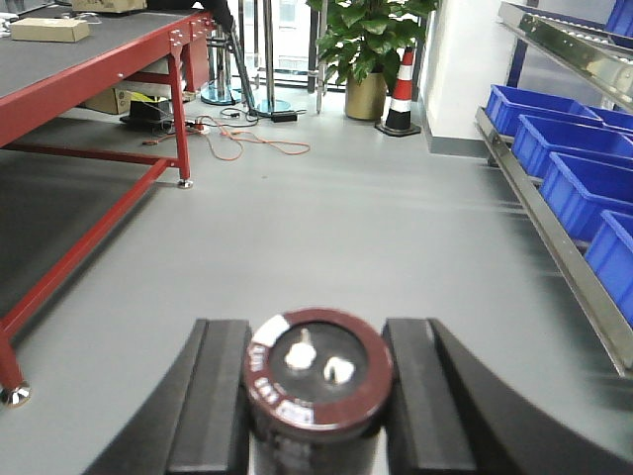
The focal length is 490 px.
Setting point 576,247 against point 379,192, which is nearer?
point 576,247

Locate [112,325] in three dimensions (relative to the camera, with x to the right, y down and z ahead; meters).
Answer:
(-0.672, 0.341, 1.620)

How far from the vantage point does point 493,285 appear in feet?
6.132

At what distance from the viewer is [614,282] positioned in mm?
1310

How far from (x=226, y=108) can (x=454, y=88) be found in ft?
4.995

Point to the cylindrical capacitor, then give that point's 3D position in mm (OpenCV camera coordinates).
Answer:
(317,375), at (0, 30, 94)

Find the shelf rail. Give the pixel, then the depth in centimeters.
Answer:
(553, 232), 163.2 centimeters

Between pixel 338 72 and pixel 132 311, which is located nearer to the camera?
pixel 132 311

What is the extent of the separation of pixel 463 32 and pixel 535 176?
1031mm

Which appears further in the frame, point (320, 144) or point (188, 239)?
point (320, 144)

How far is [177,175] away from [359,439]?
2.562 metres

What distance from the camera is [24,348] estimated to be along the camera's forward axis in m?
1.524

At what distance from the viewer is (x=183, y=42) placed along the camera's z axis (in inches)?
84.68

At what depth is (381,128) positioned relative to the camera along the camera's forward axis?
10.307 ft

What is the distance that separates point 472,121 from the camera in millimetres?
2752

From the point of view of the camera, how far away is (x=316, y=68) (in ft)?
11.940

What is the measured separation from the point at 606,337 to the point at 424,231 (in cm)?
98.0

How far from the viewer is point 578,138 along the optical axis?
6.817 ft

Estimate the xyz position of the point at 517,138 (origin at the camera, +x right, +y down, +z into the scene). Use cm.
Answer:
(86.5, -36.0, 211.8)
